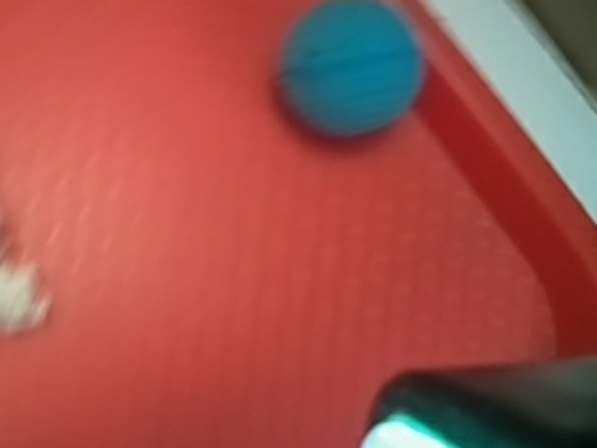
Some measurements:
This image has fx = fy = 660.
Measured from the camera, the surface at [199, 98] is 0.211 m away.
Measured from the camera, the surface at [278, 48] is 0.220 m away.
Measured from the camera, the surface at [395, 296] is 0.220 m away.
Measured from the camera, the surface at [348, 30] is 0.188 m away.
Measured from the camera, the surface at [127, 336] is 0.195 m away.
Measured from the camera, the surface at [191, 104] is 0.210 m away.
